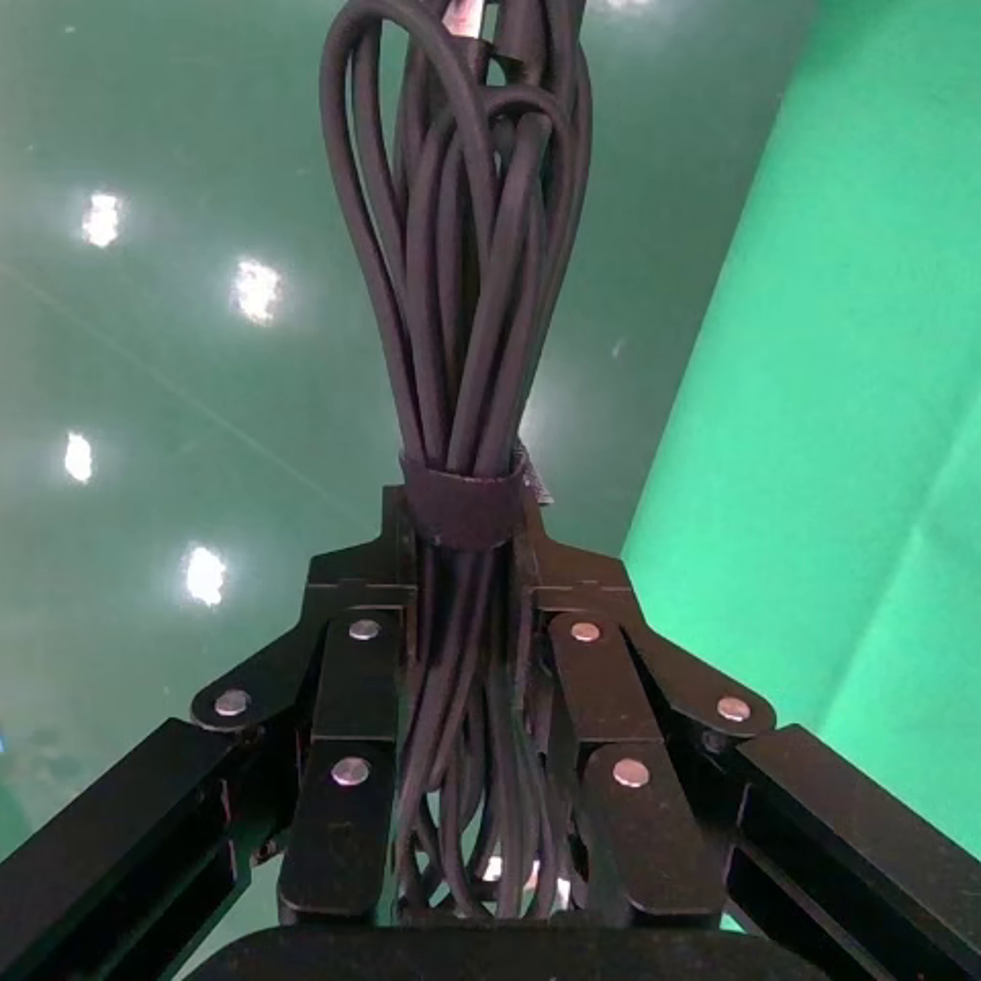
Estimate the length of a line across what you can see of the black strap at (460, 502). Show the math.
Actual size ≈ 1.8 cm
Endpoints: (409, 505), (522, 499)
Size in the image = sqrt((522 - 409)^2 + (505 - 499)^2) = 113 px
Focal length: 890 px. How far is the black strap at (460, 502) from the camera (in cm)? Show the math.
Depth = focal length * actual size / size in the image = 890 * 1.8 / 113 = 14.2 cm
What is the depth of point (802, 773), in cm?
9.8
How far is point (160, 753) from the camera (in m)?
0.099
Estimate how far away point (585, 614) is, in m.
0.128
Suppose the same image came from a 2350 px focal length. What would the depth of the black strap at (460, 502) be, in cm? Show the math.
Depth = focal length * actual size / size in the image = 2350 * 1.8 / 113 = 37.4 cm
